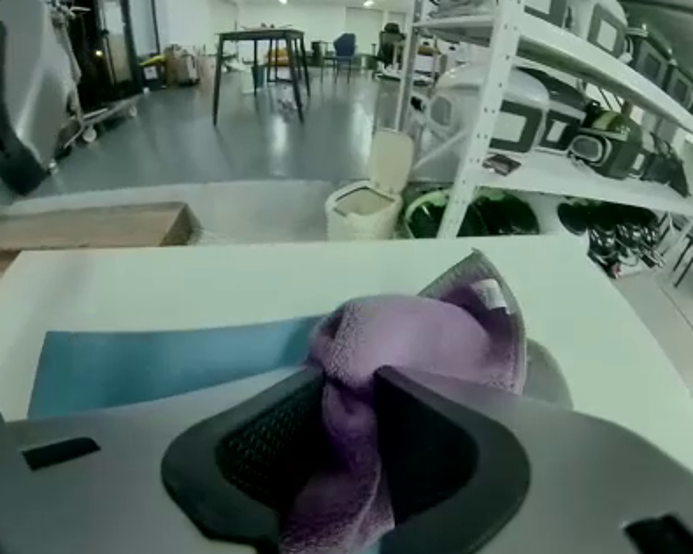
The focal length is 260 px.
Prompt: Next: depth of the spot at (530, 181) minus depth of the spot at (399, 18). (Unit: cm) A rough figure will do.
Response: -339

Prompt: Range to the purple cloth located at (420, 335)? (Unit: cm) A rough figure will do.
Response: 12

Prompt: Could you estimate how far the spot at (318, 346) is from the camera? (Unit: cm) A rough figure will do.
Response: 11

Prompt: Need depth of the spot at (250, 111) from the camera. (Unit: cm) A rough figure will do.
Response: 209

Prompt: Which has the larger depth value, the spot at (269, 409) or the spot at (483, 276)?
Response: spot at (483, 276)

